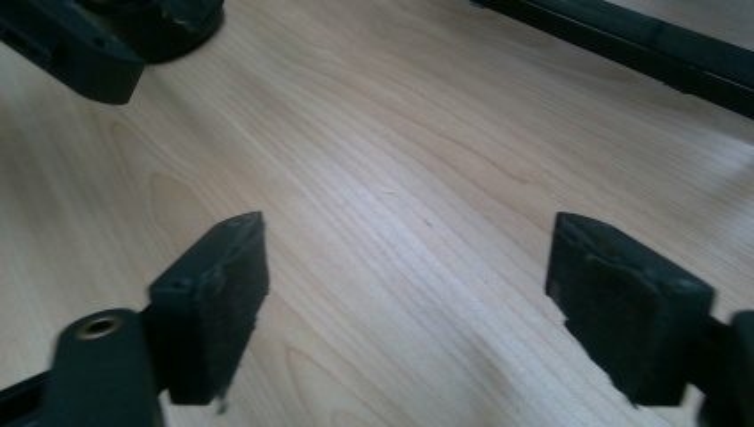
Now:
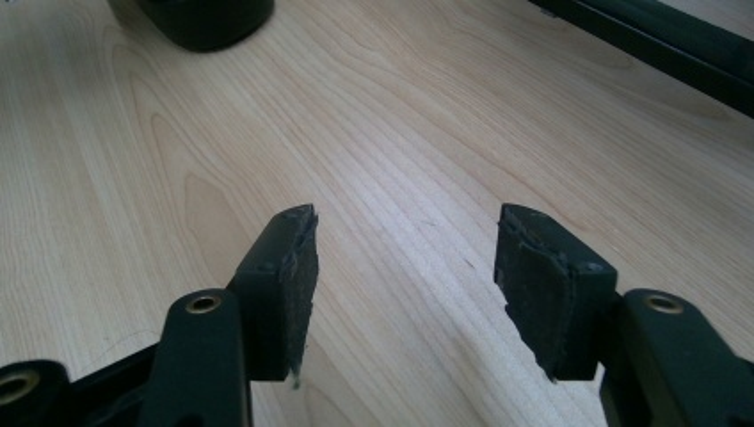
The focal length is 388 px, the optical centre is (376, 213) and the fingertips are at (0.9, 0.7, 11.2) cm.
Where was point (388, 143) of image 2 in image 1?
[343, 127]
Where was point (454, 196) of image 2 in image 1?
[416, 173]
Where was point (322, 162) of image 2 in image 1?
[284, 150]
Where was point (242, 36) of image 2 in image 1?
[195, 45]
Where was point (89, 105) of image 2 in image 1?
[45, 121]
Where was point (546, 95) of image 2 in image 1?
[482, 73]
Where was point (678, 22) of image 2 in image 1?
[592, 5]
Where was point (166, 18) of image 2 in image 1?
[122, 34]
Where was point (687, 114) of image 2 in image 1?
[602, 79]
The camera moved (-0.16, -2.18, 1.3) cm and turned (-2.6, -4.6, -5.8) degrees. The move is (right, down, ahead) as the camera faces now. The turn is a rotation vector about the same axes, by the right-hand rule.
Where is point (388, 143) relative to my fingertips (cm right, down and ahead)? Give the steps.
In image 1: (343, 127)
Lens distortion: small
With the camera's turn undone = (343, 127) rotated by (2.6, 4.6, 5.8) degrees = (384, 107)
Shift in y = 107 - 143 = -36 px
Pixels from centre = 107 - 213 = -106 px
Depth = (focal length · move down - pixels from centre · move ahead) / shift = (388 · (-2.18) - (-106) · 1.3) / (-36) = (-845.84 - (-137.8)) / (-36) = -708.04 / (-36) = 19.7 cm
Right of the camera = (x - centre x) · depth / focal length = (388 - 376) · 19.7 / 388 = 0.6 cm
Down from the camera = (y - centre y) · depth / focal length = (143 - 213) · 19.7 / 388 = -3.6 cm
Offset = (right, down, depth) - fingertips = (0.6, -3.6, 19.7) - (0.9, 0.7, 11.2) = (-0.3, -4.3, 8.5) cm
Between the fingers? no
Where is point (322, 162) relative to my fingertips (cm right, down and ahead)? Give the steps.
In image 1: (284, 150)
Lens distortion: small
With the camera's turn undone = (284, 150) rotated by (2.6, 4.6, 5.8) degrees = (323, 125)
Shift in y = 125 - 162 = -37 px
Pixels from centre = 125 - 213 = -88 px
Depth = (focal length · move down - pixels from centre · move ahead) / shift = (388 · (-2.18) - (-88) · 1.3) / (-37) = (-845.84 - (-114.4)) / (-37) = -731.44 / (-37) = 19.8 cm
Right of the camera = (x - centre x) · depth / focal length = (322 - 376) · 19.8 / 388 = -2.8 cm
Down from the camera = (y - centre y) · depth / focal length = (162 - 213) · 19.8 / 388 = -2.6 cm
Offset = (right, down, depth) - fingertips = (-2.8, -2.6, 19.8) - (0.9, 0.7, 11.2) = (-3.7, -3.3, 8.6) cm
Between the fingers? no
